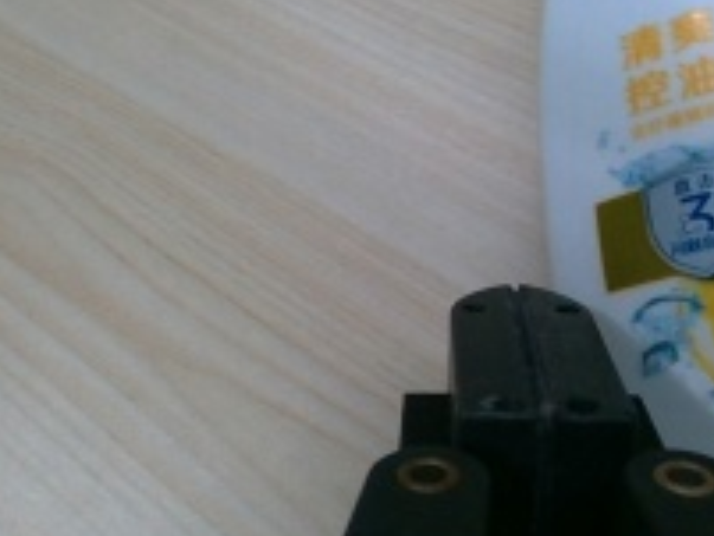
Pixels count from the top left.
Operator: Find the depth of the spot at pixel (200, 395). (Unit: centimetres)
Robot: 13.6 centimetres.
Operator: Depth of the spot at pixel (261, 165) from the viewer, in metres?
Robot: 0.149 metres.
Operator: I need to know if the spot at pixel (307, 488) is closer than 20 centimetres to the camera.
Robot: Yes.
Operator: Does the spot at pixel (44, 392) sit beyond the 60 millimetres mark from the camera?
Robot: Yes.
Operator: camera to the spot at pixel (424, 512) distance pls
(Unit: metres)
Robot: 0.065 metres.
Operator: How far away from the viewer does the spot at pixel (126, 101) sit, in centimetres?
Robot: 16.2 centimetres.
